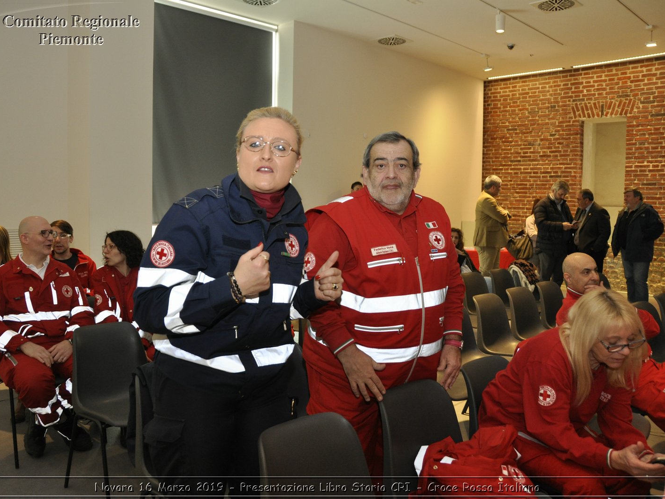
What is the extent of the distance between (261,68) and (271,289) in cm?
675

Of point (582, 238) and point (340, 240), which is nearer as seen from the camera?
point (340, 240)

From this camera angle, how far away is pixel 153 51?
644 cm

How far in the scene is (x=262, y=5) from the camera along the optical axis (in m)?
6.90

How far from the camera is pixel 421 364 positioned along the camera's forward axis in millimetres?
2193

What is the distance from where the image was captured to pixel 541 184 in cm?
1067

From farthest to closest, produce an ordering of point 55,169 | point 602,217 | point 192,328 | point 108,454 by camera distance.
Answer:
point 602,217 > point 55,169 > point 108,454 > point 192,328

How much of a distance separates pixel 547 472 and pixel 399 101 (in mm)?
8007

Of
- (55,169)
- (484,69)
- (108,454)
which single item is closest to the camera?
(108,454)

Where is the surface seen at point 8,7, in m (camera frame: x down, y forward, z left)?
(-2.36, 5.34, 3.17)

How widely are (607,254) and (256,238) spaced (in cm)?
975

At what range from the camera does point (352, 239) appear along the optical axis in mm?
2114

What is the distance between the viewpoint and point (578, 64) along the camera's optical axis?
998 centimetres

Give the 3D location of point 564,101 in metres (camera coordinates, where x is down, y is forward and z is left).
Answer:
(-2.73, 10.35, -4.27)

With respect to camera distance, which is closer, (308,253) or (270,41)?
(308,253)

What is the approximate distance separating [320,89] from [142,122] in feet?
9.74

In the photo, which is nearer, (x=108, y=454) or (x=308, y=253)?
(x=308, y=253)

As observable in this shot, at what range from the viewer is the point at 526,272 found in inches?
282

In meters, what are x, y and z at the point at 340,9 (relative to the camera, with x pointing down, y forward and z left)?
(-3.05, 7.05, -0.10)

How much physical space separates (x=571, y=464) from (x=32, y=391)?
2.74 m

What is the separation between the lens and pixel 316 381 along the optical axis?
88.2 inches

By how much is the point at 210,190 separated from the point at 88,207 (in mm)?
4361

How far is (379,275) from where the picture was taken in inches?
82.0
